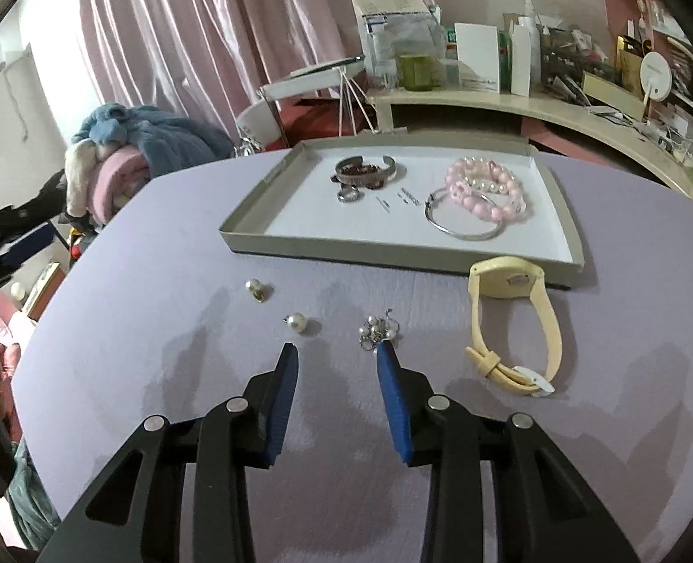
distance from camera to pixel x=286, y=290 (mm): 213
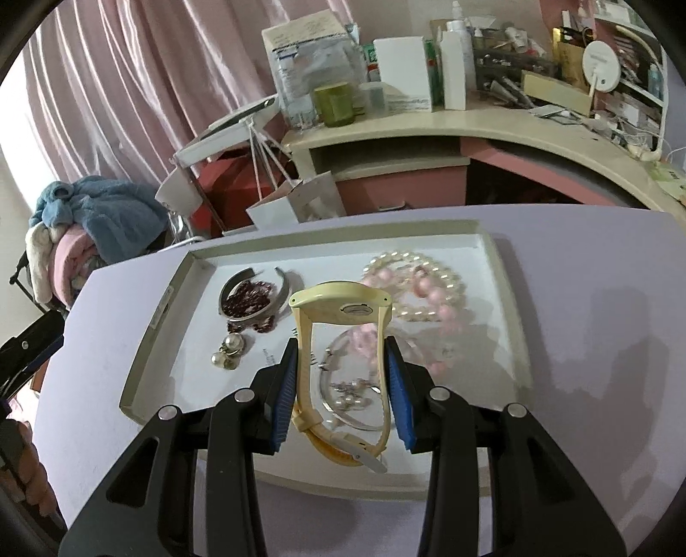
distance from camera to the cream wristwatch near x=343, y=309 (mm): 120
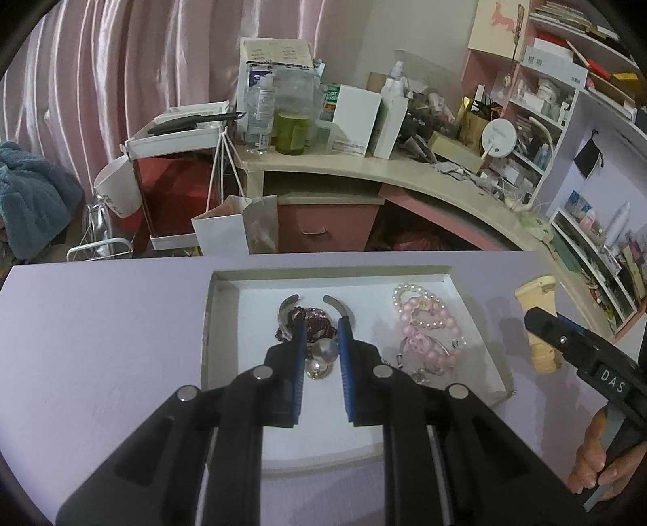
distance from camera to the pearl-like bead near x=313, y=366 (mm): 205
